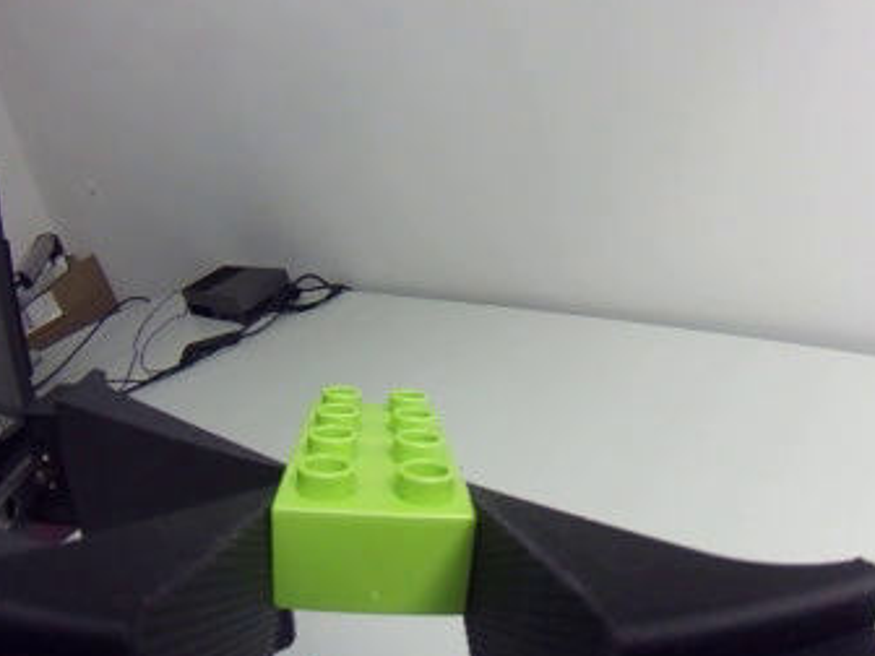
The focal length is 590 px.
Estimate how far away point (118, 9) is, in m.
1.093
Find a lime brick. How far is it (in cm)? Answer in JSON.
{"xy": [378, 516], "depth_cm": 8.4}
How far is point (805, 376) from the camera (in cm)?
45.3
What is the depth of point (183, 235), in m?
1.421
